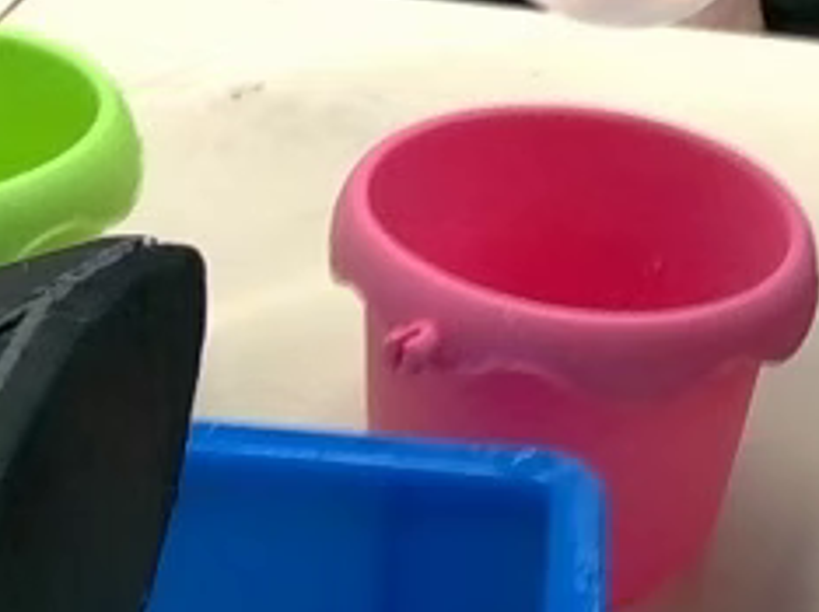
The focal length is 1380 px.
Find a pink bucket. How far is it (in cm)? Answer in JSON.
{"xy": [558, 319], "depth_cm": 29.5}
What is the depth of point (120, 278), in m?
0.08
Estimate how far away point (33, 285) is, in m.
0.08
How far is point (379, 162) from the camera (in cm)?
34.0
